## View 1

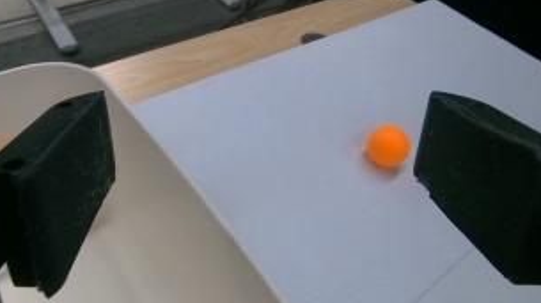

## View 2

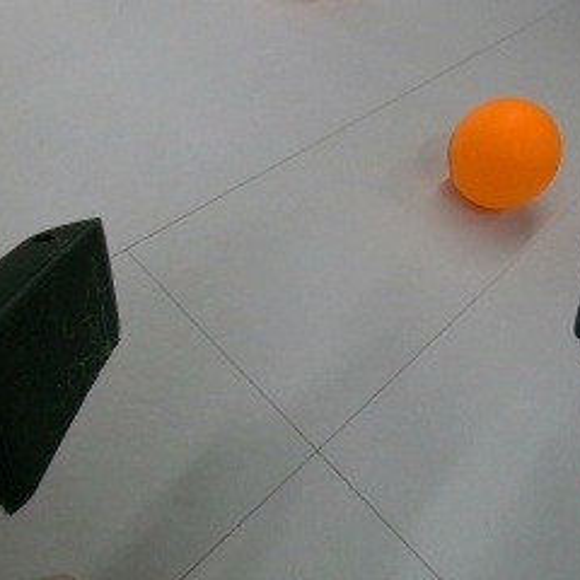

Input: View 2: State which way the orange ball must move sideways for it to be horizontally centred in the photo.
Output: left
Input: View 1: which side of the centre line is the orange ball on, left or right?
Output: right
